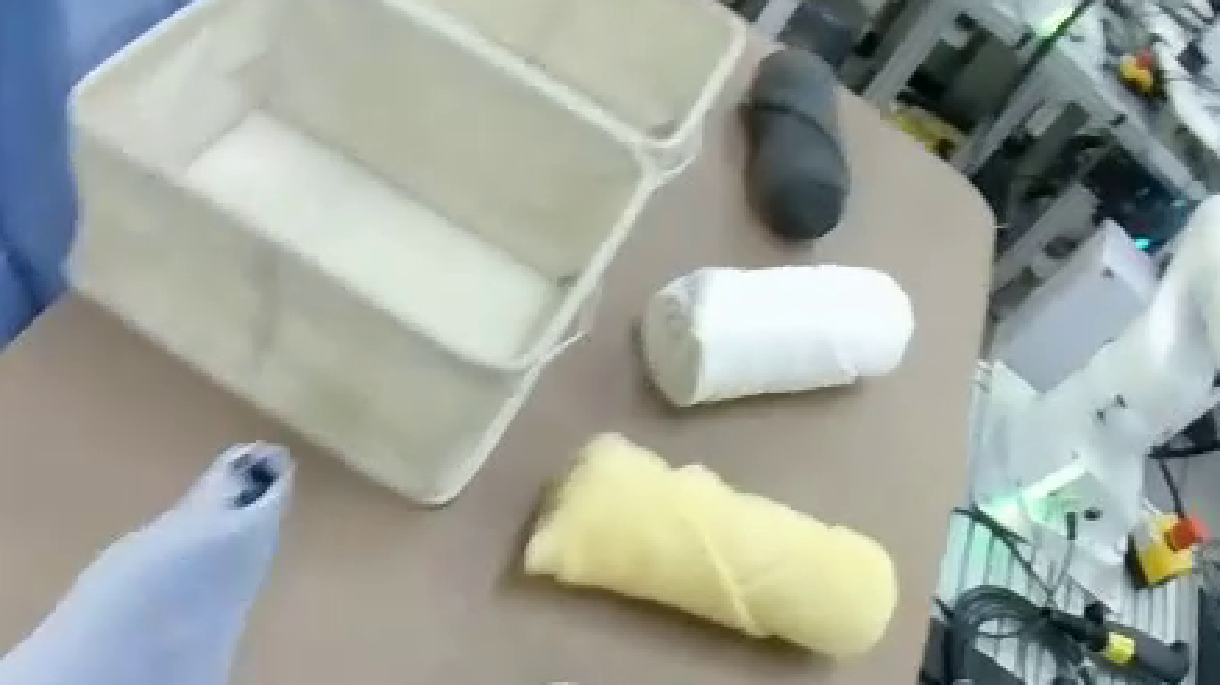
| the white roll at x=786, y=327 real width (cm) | 8.6 |
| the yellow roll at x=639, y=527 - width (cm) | 7.3 |
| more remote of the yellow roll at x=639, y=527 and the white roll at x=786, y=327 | white roll |
